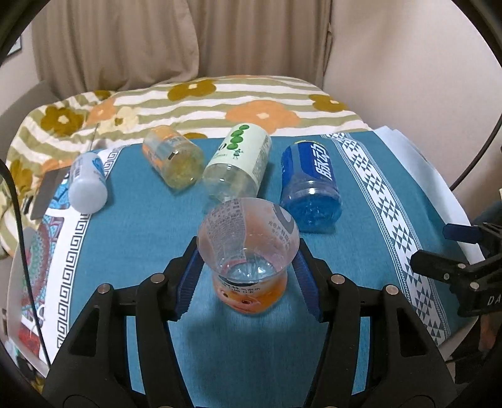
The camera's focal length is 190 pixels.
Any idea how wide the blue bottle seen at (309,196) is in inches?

Just about 2.1 inches.

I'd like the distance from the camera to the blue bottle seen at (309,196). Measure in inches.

Roughly 6.7 inches.

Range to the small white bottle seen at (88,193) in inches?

Somewhere near 7.1 inches.

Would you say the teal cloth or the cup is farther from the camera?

the teal cloth

